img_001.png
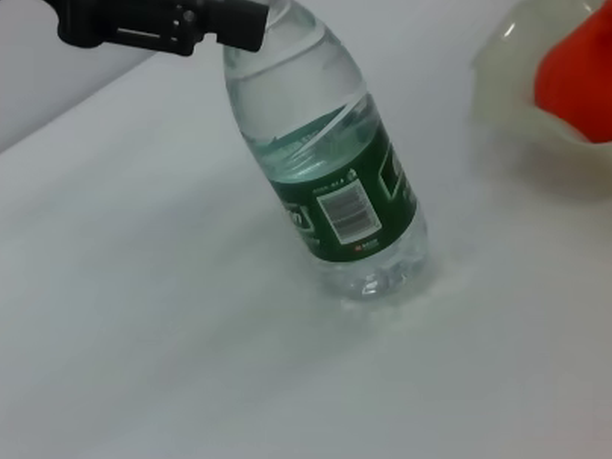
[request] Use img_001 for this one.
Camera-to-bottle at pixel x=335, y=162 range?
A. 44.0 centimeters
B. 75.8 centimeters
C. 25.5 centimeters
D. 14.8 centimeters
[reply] A
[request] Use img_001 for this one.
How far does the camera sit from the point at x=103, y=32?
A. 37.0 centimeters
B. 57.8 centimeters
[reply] A
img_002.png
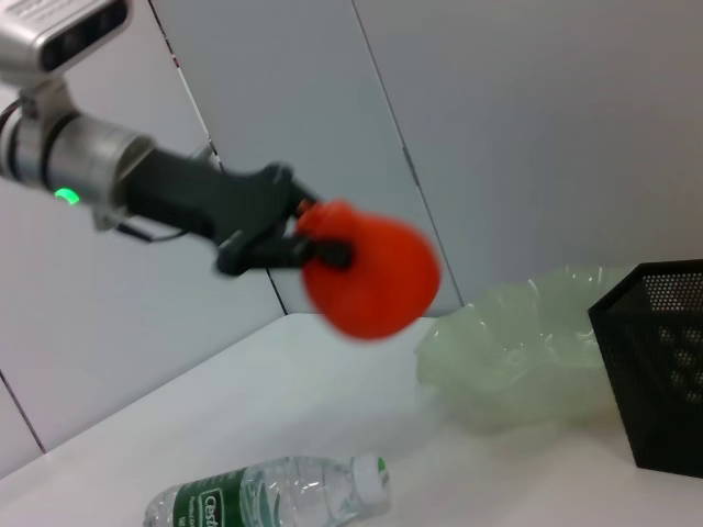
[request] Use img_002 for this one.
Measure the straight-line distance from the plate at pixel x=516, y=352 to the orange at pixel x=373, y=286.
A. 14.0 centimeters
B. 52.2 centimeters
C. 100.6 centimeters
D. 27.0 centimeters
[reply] D
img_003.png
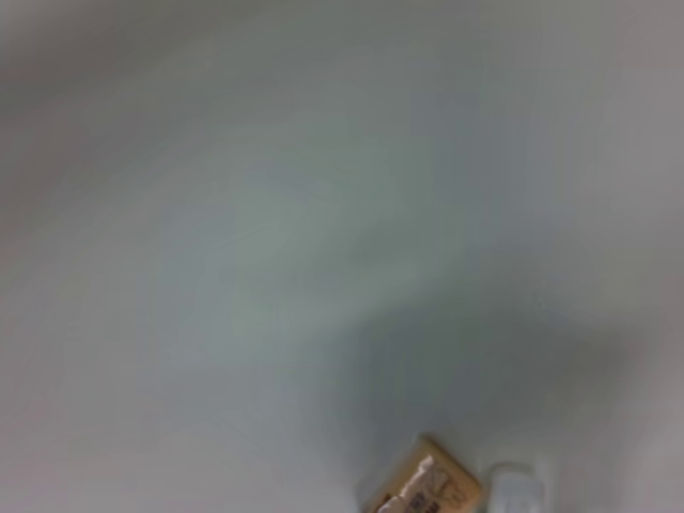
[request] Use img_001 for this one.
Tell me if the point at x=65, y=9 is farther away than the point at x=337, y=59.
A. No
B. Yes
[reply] A
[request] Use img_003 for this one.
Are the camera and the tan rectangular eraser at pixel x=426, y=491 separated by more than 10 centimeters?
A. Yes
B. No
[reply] A
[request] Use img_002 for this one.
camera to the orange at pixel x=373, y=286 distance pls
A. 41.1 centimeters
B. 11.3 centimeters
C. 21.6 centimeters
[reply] A
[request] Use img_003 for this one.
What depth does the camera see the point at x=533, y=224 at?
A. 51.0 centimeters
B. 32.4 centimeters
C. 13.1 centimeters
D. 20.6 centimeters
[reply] D
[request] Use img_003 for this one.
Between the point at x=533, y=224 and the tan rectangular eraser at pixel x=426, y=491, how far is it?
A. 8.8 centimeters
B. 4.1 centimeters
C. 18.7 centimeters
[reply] A
